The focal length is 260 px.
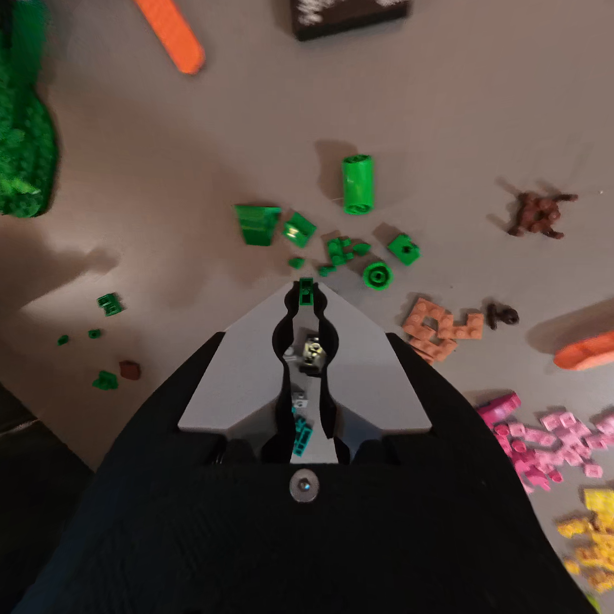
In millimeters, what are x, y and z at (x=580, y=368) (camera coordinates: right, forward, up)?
(147, 138, -33)

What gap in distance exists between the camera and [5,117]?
16.6 centimetres

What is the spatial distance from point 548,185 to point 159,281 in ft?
0.812

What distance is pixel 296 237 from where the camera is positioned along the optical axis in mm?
154

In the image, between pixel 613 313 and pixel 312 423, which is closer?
pixel 613 313

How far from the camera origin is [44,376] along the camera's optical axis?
10.99 inches

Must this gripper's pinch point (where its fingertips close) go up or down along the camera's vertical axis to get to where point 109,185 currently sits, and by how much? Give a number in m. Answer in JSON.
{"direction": "up", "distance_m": 0.071}

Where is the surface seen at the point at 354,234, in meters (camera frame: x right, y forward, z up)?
(0.029, 0.155, 0.044)

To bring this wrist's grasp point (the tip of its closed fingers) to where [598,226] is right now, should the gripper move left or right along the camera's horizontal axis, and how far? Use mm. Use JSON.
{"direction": "right", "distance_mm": 144}

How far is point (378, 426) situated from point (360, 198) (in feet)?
0.363

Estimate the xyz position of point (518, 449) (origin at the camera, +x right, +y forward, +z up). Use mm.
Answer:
(145, 176, -97)

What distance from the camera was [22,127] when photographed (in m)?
0.170

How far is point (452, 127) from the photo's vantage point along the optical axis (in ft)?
0.414

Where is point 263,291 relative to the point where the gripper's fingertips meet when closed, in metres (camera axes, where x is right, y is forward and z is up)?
(-0.031, 0.030, -0.003)

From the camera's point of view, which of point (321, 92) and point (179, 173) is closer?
point (321, 92)

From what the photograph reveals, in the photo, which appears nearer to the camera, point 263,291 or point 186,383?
point 186,383

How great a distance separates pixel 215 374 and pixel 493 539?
0.072 meters

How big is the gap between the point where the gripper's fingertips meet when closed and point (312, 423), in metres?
0.129

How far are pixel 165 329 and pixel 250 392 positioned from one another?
0.176m

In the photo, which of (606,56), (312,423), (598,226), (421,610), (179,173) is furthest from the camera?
(312,423)

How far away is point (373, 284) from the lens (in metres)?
0.154

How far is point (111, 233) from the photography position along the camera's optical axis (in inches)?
7.63

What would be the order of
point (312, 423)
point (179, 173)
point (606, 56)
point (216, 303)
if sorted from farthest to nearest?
point (312, 423)
point (216, 303)
point (179, 173)
point (606, 56)

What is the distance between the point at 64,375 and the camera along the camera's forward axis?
271 mm

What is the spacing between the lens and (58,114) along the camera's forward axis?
0.553ft

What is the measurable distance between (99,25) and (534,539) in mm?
272

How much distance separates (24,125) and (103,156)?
0.054m
